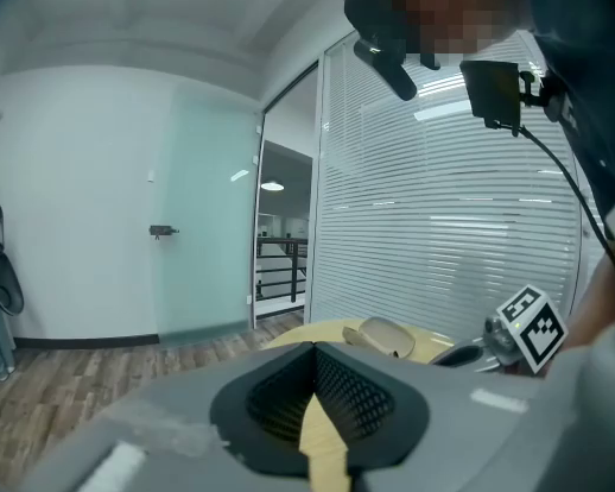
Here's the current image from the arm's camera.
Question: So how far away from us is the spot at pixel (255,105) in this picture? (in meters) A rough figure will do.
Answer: The spot at pixel (255,105) lies at roughly 1.54 m from the camera.

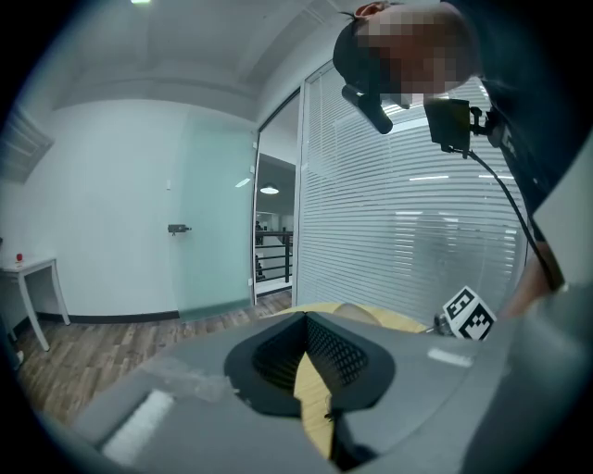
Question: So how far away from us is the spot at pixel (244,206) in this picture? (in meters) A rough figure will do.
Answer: The spot at pixel (244,206) lies at roughly 1.53 m from the camera.

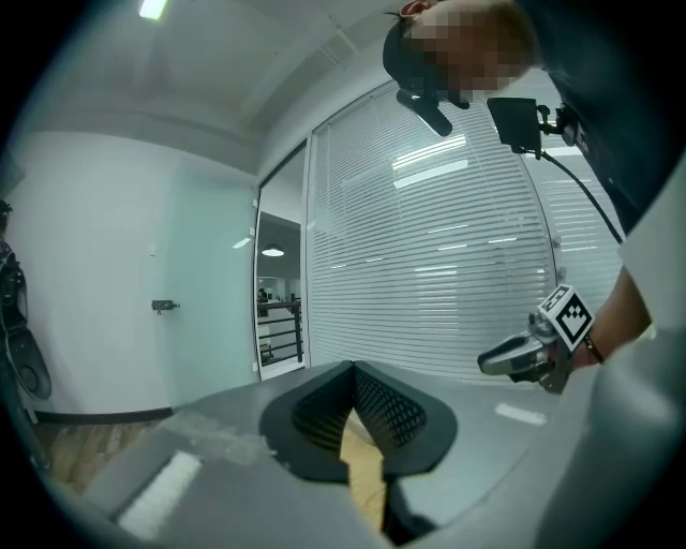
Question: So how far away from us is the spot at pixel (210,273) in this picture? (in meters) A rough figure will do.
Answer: The spot at pixel (210,273) lies at roughly 1.16 m from the camera.

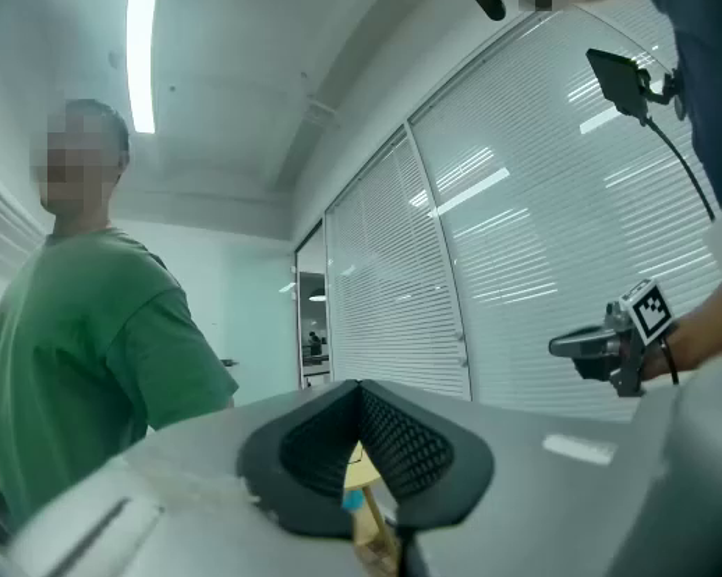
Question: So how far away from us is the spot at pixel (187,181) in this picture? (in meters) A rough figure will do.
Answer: The spot at pixel (187,181) lies at roughly 1.99 m from the camera.

